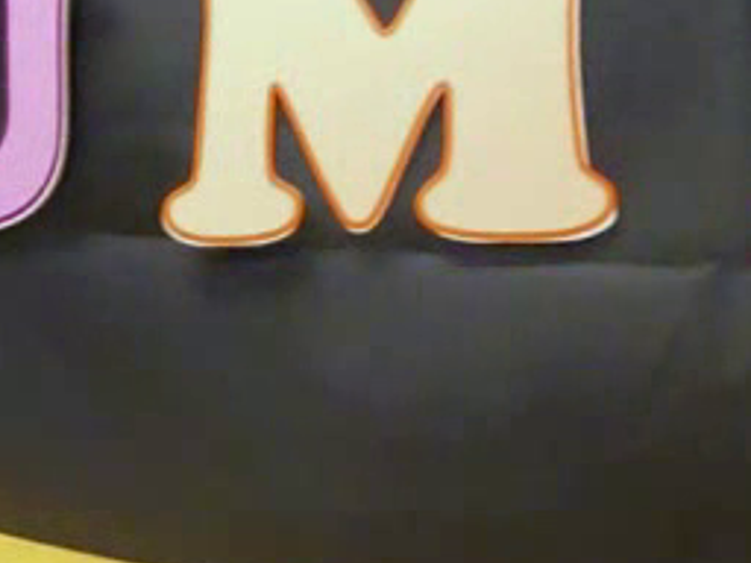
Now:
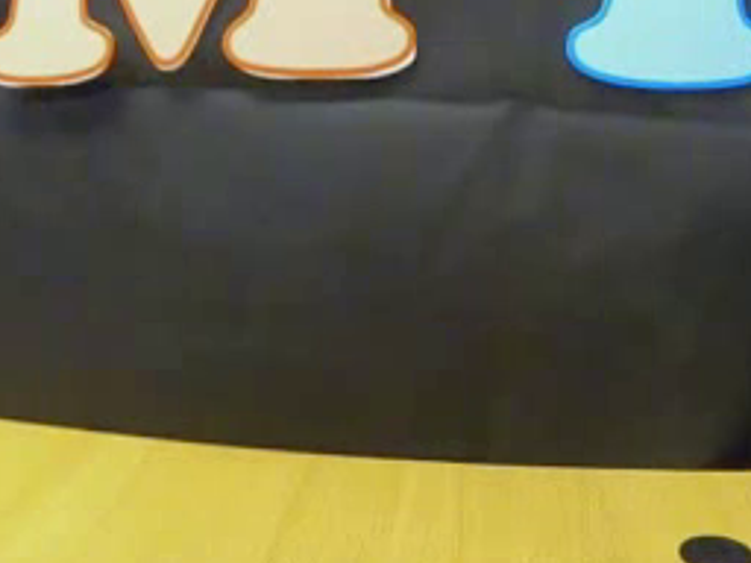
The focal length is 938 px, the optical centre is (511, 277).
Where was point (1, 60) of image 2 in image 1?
[186, 218]
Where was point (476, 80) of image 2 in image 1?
[681, 242]
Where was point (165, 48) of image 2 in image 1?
[356, 209]
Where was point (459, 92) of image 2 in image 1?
[663, 254]
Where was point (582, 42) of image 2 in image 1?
out of view
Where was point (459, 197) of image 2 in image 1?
[667, 360]
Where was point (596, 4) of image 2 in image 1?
out of view
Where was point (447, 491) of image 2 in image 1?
out of view
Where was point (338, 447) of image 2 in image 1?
out of view
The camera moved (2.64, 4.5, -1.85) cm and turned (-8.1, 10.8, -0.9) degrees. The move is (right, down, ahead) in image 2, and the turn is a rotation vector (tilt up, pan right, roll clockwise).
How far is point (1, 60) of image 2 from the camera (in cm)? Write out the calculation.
Same point in image 1: (186, 218)
Lens distortion: too large to triangulate
Estimated depth ≈ 72.6 cm
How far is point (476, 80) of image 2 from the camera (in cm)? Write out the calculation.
Same point in image 1: (681, 242)
Lens distortion: too large to triangulate
Estimated depth ≈ 76.2 cm
